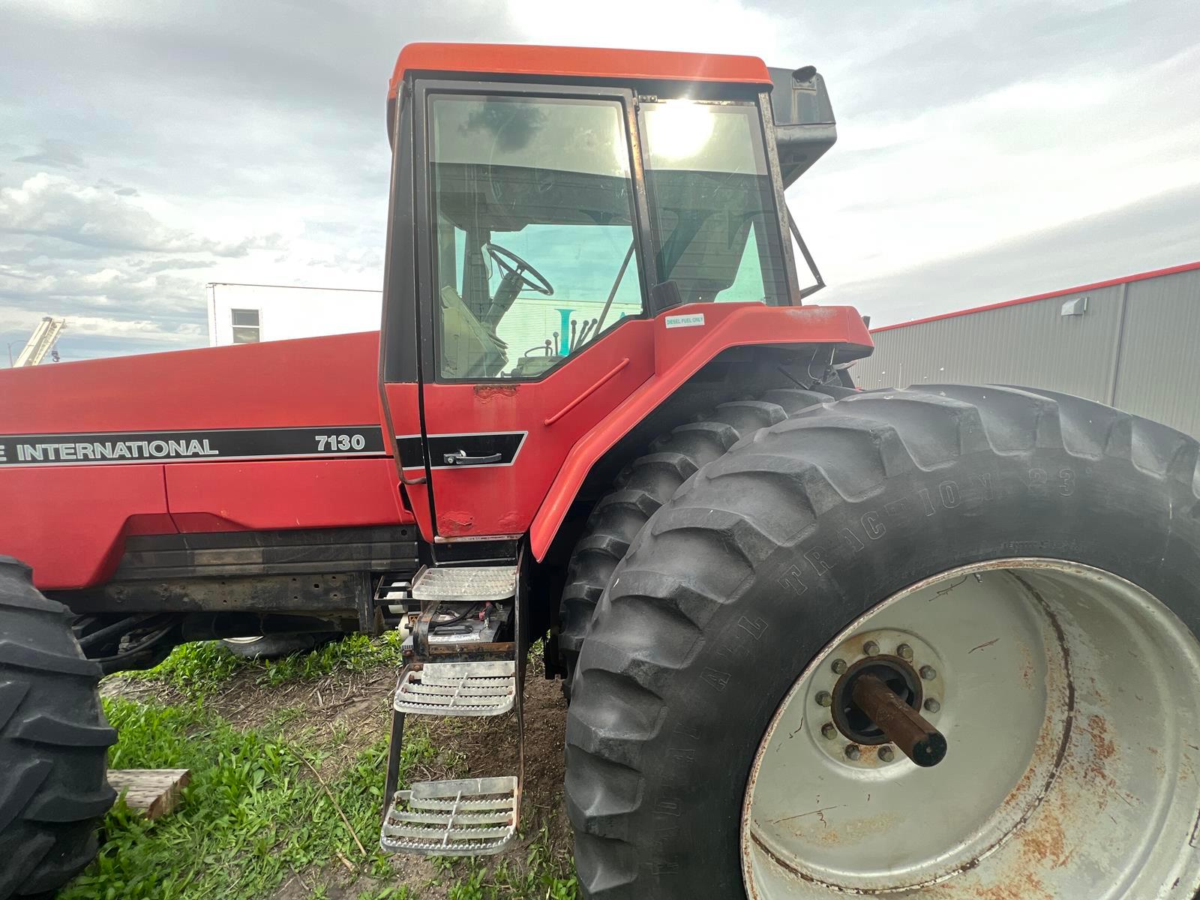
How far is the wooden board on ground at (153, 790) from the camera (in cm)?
198.2
